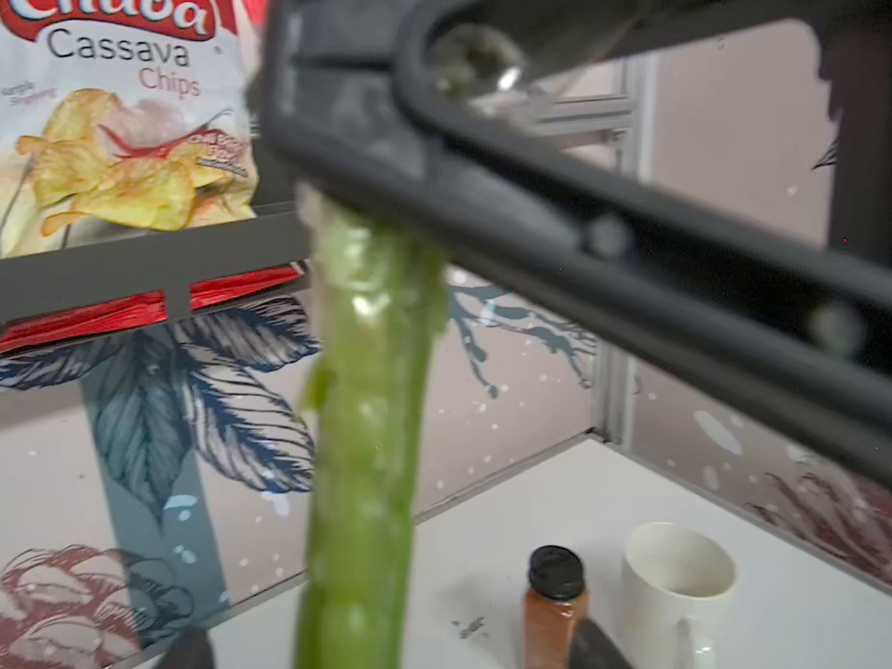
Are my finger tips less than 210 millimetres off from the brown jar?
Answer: No
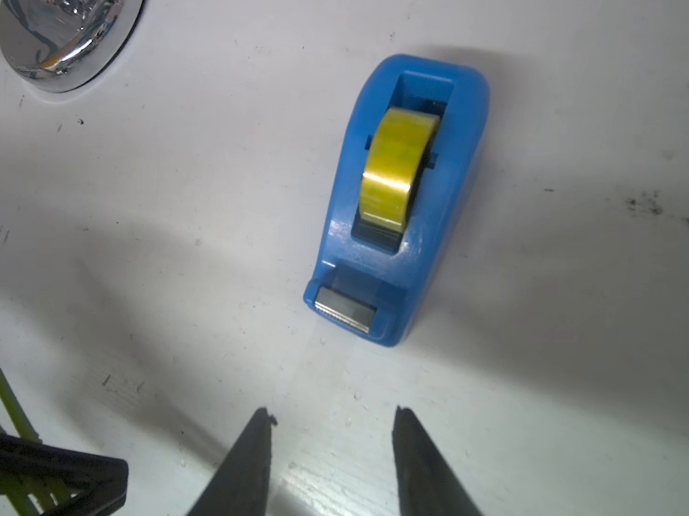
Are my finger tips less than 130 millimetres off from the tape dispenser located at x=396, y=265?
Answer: Yes
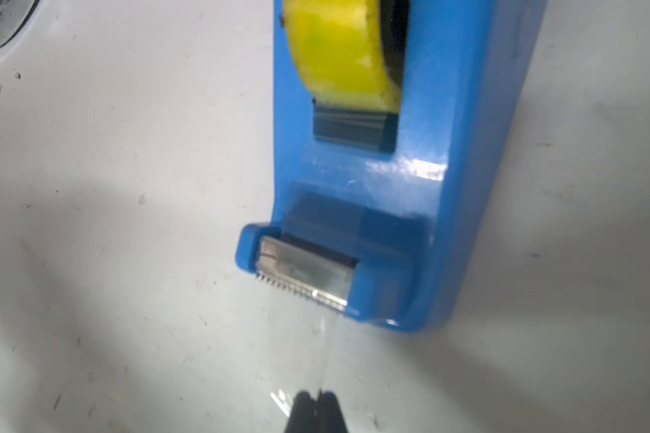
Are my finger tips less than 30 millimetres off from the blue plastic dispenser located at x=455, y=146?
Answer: No
